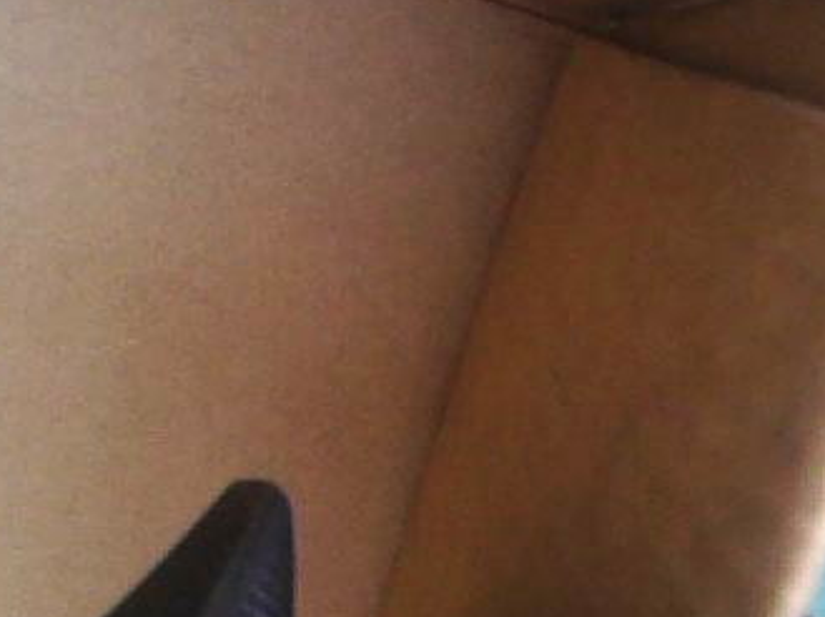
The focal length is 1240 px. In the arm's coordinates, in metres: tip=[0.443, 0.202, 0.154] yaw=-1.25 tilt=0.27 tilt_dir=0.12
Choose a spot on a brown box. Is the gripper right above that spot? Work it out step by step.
Brown box: pixel (179, 99)
Spot straight below the gripper: (440, 469)
Offset right in the picture ≈ -0.036 m
Offset up in the picture ≈ 0.047 m
Picture right, in the arm's axes = (cos(yaw), sin(yaw)) = (cos(-1.25), sin(-1.25)) = (0.315, -0.949)
Picture up, in the arm's axes = (-sin(yaw), cos(yaw)) = (0.949, 0.315)
Move = offset right · picture right + offset up · picture up = -0.036 · (0.315, -0.949) + 0.047 · (0.949, 0.315) = (0.033, 0.049) m
Goal = tip + move = (0.443, 0.202) + (0.033, 0.049) = (0.476, 0.251) m
Distance to move = √(0.033² + 0.049²) = 0.059 m
Lined up (within 0.02 m)? 0.059 ≥ 0.02, so no
